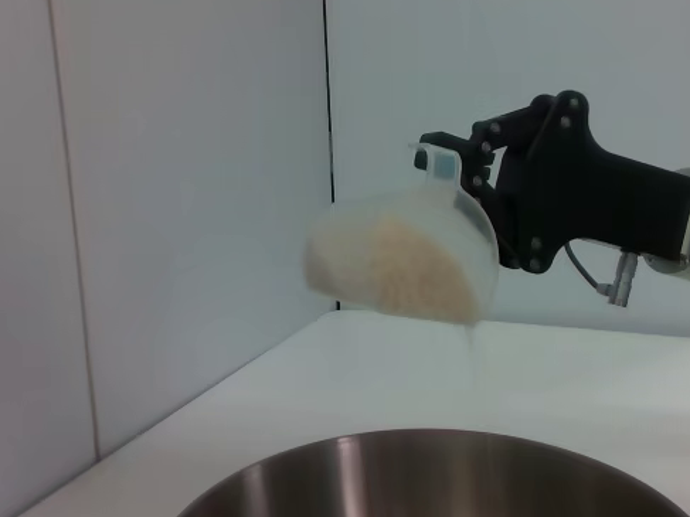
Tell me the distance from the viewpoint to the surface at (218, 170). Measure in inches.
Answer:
Around 29.4in.
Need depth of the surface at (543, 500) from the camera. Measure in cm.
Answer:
Somewhere near 39.8cm.
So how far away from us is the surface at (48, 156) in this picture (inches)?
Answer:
About 22.2in.
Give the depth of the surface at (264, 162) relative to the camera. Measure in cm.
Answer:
Its depth is about 81.8cm.
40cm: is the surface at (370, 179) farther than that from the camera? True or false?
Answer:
True.
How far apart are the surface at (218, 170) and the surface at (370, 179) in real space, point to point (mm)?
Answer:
Roughly 239mm.
